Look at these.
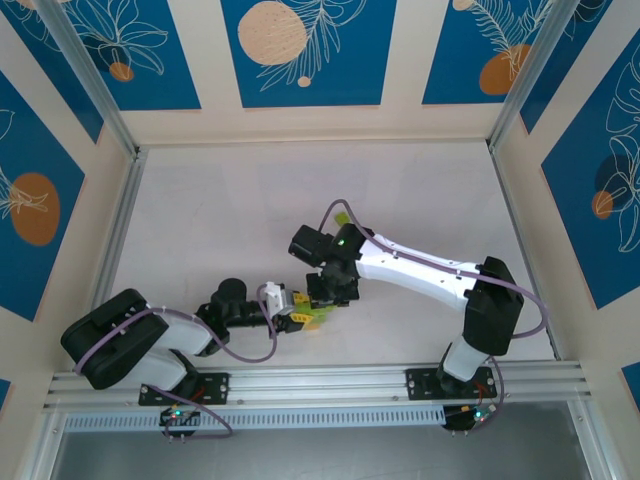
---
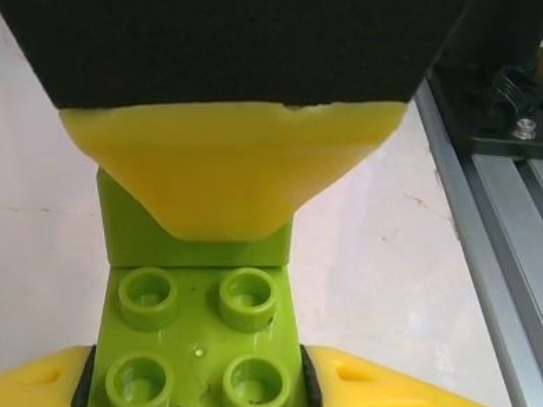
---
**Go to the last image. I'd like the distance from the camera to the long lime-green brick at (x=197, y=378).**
3.0 inches

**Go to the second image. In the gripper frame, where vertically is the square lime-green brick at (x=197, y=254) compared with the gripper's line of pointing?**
up by 0.7 inches

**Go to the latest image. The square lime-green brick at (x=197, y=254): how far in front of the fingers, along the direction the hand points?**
0.4 inches

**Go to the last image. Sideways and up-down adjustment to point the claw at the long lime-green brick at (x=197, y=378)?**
left by 0.0 inches, up by 0.5 inches

